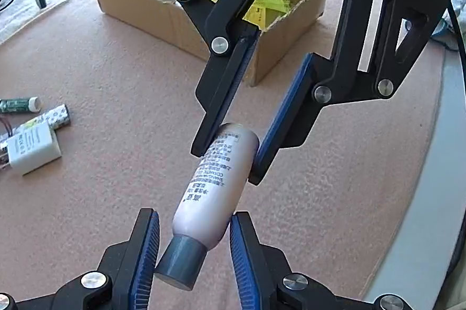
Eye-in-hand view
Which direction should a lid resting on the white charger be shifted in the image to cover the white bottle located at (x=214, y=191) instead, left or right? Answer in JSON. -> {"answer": "right"}
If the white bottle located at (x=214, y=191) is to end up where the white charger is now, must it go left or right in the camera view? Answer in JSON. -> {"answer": "left"}
